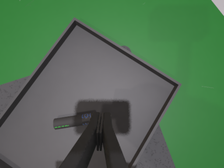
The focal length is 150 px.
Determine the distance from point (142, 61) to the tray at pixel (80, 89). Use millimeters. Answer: 95
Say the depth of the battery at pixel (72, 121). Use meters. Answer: 0.191
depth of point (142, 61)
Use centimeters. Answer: 20.7
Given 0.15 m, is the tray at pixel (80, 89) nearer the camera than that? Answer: no
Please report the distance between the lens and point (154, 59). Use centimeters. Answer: 22.6
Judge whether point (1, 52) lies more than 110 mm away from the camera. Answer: yes
